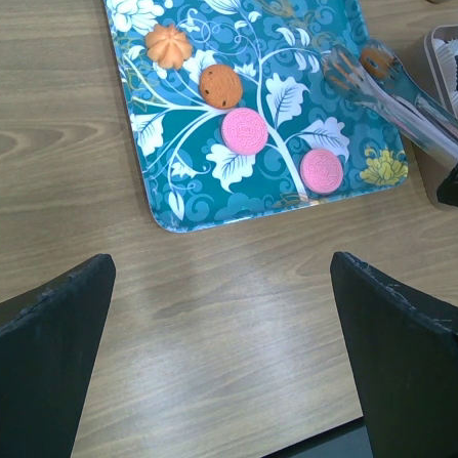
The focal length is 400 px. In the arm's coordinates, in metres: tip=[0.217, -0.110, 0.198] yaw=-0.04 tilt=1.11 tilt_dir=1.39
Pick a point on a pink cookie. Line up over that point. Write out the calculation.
Pink cookie: pixel (244, 130)
Where the gripper would land: (160, 283)
Gap right in the picture ≈ 0.072 m
Gap up in the picture ≈ 0.137 m
Picture right, in the arm's axes = (cos(yaw), sin(yaw)) = (cos(-0.04), sin(-0.04)) = (0.999, -0.040)
Picture up, in the arm's axes = (-sin(yaw), cos(yaw)) = (0.040, 0.999)
Move = gap right × picture right + gap up × picture up = 0.072 × (0.999, -0.040) + 0.137 × (0.040, 0.999) = (0.077, 0.134) m
New position = tip + move = (0.217, -0.110) + (0.077, 0.134) = (0.294, 0.024) m
Distance to move = √(0.077² + 0.134²) = 0.155 m
Lined up before the move (within 0.02 m)? 0.155 ≥ 0.02, so no
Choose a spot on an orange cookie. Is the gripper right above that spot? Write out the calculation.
Orange cookie: pixel (220, 86)
Where the gripper would land: (160, 283)
Gap right in the picture ≈ 0.049 m
Gap up in the picture ≈ 0.177 m
Picture right, in the arm's axes = (cos(yaw), sin(yaw)) = (cos(-0.04), sin(-0.04)) = (0.999, -0.040)
Picture up, in the arm's axes = (-sin(yaw), cos(yaw)) = (0.040, 0.999)
Move = gap right × picture right + gap up × picture up = 0.049 × (0.999, -0.040) + 0.177 × (0.040, 0.999) = (0.056, 0.175) m
New position = tip + move = (0.217, -0.110) + (0.056, 0.175) = (0.273, 0.065) m
Distance to move = √(0.056² + 0.175²) = 0.184 m
Lined up (within 0.02 m)? 0.184 ≥ 0.02, so no
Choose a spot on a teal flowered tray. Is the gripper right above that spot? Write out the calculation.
Teal flowered tray: pixel (264, 22)
Where the gripper would land: (160, 283)
Gap right in the picture ≈ 0.096 m
Gap up in the picture ≈ 0.257 m
Picture right, in the arm's axes = (cos(yaw), sin(yaw)) = (cos(-0.04), sin(-0.04)) = (0.999, -0.040)
Picture up, in the arm's axes = (-sin(yaw), cos(yaw)) = (0.040, 0.999)
Move = gap right × picture right + gap up × picture up = 0.096 × (0.999, -0.040) + 0.257 × (0.040, 0.999) = (0.106, 0.253) m
New position = tip + move = (0.217, -0.110) + (0.106, 0.253) = (0.323, 0.143) m
Distance to move = √(0.106² + 0.253²) = 0.274 m
Lined up (within 0.02 m)? 0.274 ≥ 0.02, so no
